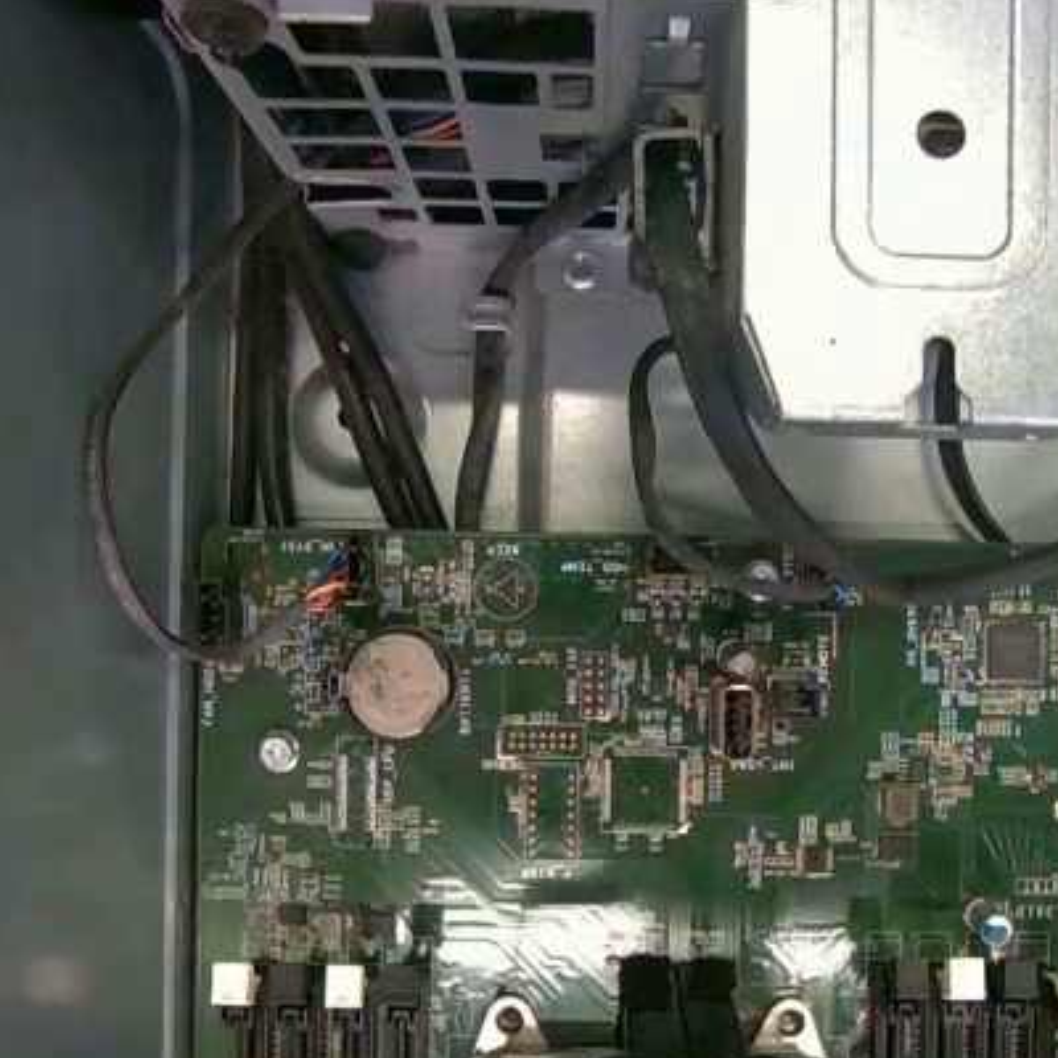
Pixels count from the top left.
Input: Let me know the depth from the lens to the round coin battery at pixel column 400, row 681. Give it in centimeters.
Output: The camera is 20 centimeters from the round coin battery at pixel column 400, row 681.
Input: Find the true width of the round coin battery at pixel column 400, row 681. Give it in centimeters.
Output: Probably around 2 centimeters.
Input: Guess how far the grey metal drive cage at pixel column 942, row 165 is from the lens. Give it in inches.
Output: The grey metal drive cage at pixel column 942, row 165 sits about 5 inches away.
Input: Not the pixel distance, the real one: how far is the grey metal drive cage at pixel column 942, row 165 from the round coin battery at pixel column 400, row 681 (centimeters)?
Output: Around 13 centimeters.
